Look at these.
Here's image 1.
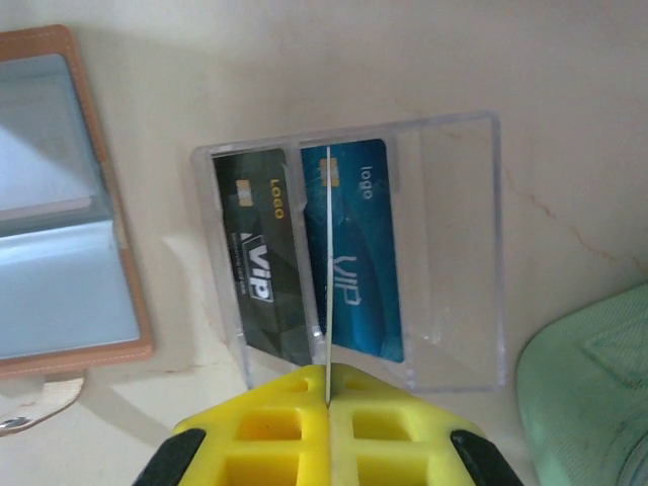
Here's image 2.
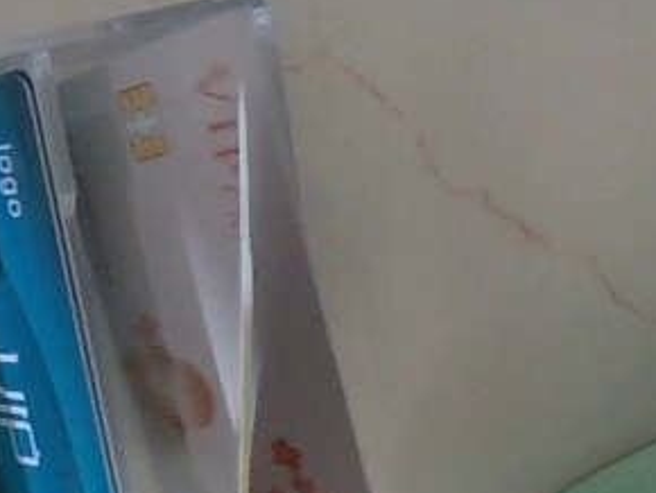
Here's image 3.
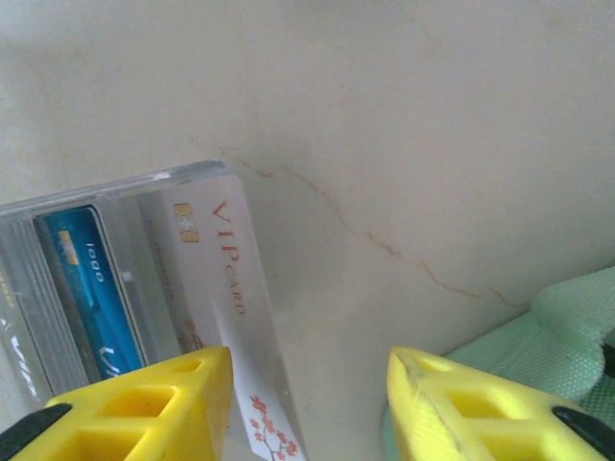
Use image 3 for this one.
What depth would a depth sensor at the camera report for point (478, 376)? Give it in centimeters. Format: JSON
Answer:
{"estimate_cm": 7.4}
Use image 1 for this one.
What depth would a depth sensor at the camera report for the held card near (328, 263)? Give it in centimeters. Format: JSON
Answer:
{"estimate_cm": 15.7}
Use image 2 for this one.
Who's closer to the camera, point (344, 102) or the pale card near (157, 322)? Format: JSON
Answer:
{"estimate": "pale card near (157, 322)"}
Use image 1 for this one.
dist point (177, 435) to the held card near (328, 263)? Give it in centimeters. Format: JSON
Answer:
{"estimate_cm": 10.1}
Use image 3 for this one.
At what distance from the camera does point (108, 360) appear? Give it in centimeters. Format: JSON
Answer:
{"estimate_cm": 12.0}
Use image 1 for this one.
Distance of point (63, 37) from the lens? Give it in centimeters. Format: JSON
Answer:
{"estimate_cm": 17.0}
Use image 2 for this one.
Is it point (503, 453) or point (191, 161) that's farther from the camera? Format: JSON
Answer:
{"estimate": "point (503, 453)"}
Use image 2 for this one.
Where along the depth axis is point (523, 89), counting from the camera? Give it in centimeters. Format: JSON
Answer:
{"estimate_cm": 19.5}
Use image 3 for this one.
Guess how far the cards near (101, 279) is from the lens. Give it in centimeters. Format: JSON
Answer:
{"estimate_cm": 10.6}
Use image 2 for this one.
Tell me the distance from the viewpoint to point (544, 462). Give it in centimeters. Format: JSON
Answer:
{"estimate_cm": 20.6}
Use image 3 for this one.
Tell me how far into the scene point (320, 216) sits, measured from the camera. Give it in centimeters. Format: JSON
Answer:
{"estimate_cm": 15.9}
